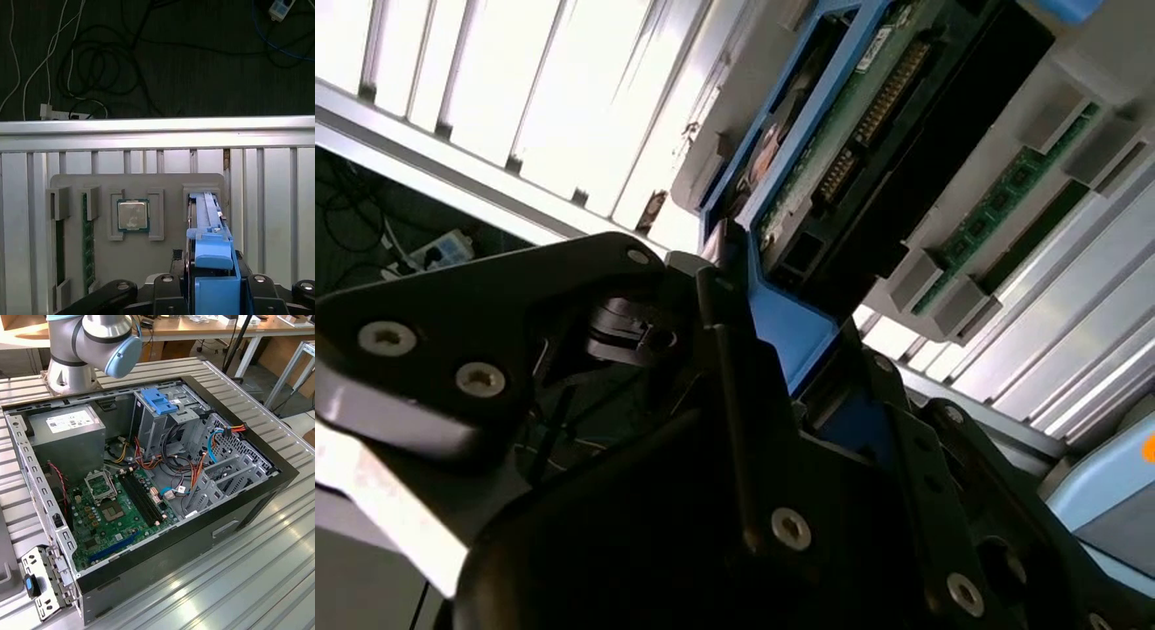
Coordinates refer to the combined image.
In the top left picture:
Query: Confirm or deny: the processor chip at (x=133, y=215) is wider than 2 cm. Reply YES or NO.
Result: YES
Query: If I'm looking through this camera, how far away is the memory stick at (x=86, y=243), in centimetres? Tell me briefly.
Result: Roughly 28.7 cm from the viewpoint.
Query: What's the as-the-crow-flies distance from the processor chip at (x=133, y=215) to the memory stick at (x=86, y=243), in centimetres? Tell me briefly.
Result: Roughly 6.0 cm.
